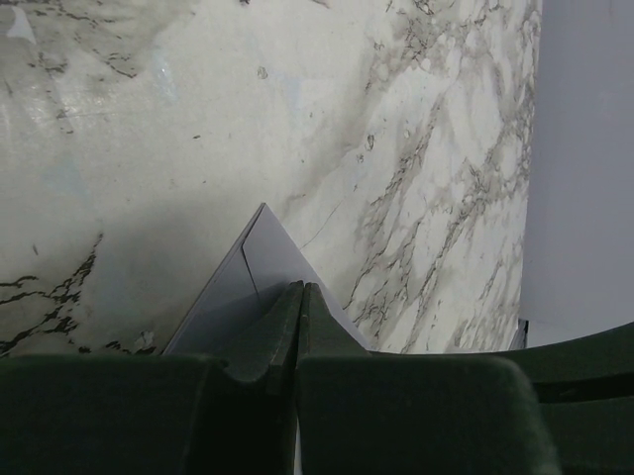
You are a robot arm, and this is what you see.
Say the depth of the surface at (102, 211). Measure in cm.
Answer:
Close to 9.1 cm.
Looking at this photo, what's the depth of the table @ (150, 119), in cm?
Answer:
The table @ (150, 119) sits about 9.8 cm away.
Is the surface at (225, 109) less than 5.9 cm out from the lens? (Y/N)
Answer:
N
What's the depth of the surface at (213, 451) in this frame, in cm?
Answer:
Around 4.0 cm.
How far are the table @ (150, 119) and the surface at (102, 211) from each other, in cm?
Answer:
Around 2.6 cm, point to point.
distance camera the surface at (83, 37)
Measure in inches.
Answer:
It's 3.3 in away.
